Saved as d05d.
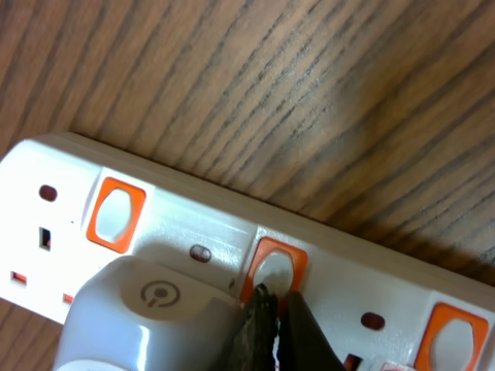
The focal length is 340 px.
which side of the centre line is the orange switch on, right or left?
left
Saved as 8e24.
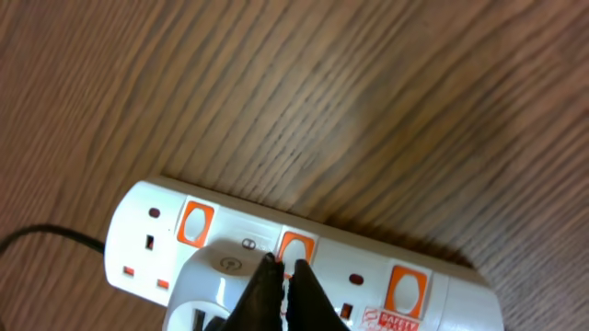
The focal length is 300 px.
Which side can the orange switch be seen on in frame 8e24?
right
